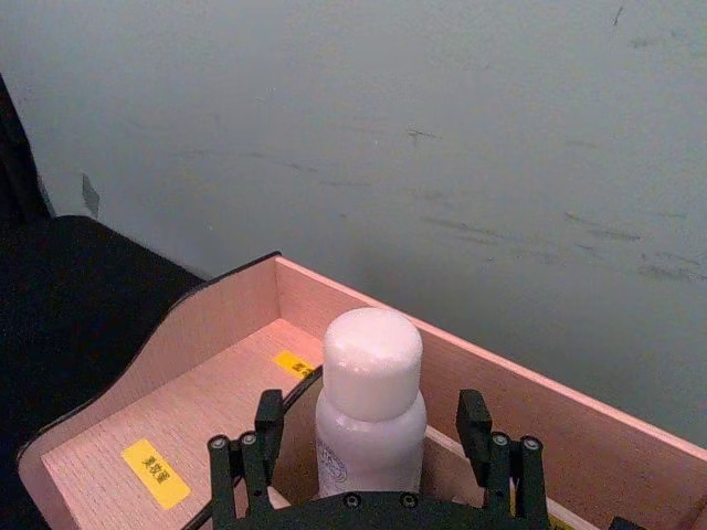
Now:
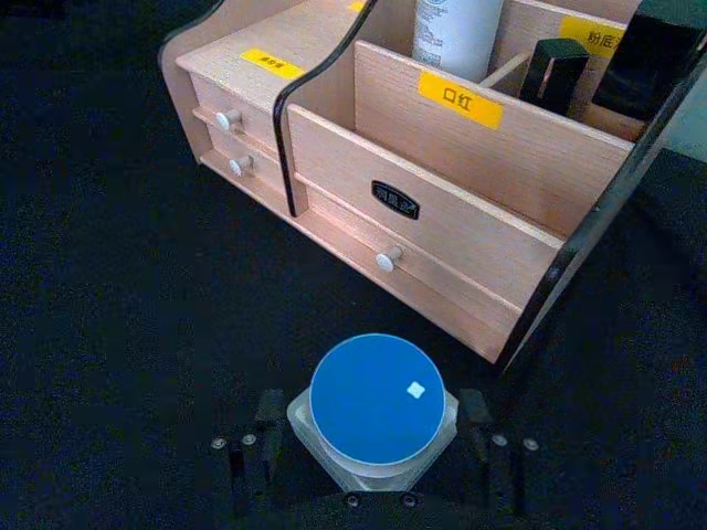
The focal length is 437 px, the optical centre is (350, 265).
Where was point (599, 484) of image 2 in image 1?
out of view
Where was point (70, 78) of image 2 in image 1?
out of view
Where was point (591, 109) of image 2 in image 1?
out of view
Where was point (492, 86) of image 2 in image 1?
out of view
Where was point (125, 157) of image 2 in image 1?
out of view
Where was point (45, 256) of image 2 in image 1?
out of view
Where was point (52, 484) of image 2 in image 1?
out of view
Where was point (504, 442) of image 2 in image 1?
on the gripper
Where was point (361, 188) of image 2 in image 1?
out of view
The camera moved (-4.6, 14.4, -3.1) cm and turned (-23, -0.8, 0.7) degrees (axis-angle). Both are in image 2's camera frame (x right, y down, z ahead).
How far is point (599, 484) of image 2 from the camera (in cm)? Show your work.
Same point in image 1: out of view, so can't triangulate
Depth by eye ≈ 19.7 cm
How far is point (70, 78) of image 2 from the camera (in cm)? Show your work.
Same point in image 1: out of view, so can't triangulate
Depth by eye ≈ 44.3 cm
